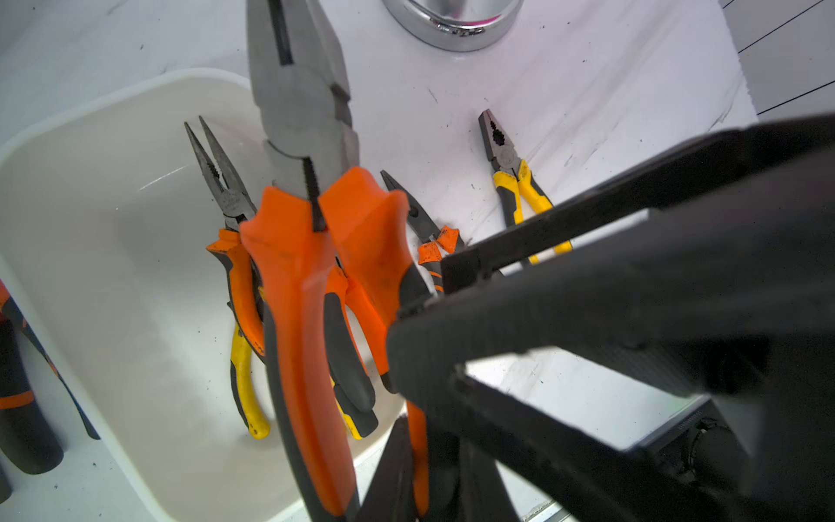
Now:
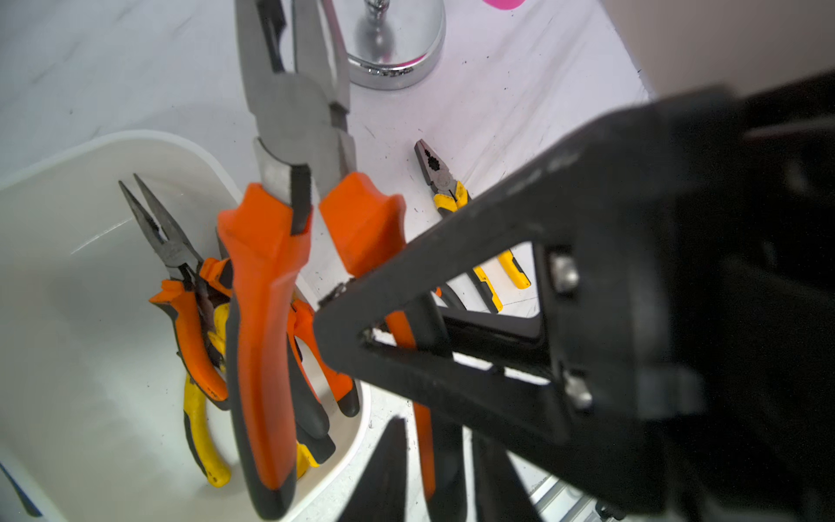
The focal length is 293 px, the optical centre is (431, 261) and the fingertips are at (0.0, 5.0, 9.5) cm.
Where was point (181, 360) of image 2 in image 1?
[232, 311]
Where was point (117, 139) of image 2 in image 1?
[185, 77]
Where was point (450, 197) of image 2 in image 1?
[512, 176]
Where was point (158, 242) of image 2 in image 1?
[218, 189]
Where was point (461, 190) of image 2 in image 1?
[524, 170]
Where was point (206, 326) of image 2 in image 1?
[257, 281]
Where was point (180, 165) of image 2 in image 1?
[243, 111]
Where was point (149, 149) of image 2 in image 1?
[216, 89]
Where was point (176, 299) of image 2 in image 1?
[232, 250]
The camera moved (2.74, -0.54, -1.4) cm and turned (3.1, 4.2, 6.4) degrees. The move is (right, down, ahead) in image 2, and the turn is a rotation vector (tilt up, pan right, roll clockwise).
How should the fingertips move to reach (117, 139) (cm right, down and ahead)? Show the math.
Same point in image 1: (185, 77)
Lens distortion: small, but non-square pixels can throw off triangulation
Depth by eye ~ 17.7 cm
Right of the camera ~ -19.1 cm
Down from the camera ~ -6.9 cm
Offset = (right, down, depth) - fingertips = (-19.1, -6.9, 17.7) - (0.0, 5.0, 9.5) = (-19.1, -11.9, 8.2) cm
Between the fingers? no
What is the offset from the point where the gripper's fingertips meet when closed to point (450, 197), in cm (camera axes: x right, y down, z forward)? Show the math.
Same point in image 1: (512, 176)
Lens distortion: small
With the camera's turn undone = (512, 176) rotated by (-3.1, -4.2, -6.4) degrees = (480, 187)
Shift in x = 480 - 450 = 30 px
Pixels from centre = 480 - 431 = 49 px
Depth = (focal length * move right - pixels from centre * move ahead) / shift = (293 * 2.74 - 49 * (-1.4)) / 30 = (802.82 - (-68.6)) / 30 = 871.42 / 30 = 29.0 cm
Right of the camera ~ 1.9 cm
Down from the camera ~ -6.0 cm
Offset = (right, down, depth) - fingertips = (1.9, -6.0, 29.0) - (0.0, 5.0, 9.5) = (1.9, -11.0, 19.5) cm
Between the fingers? no
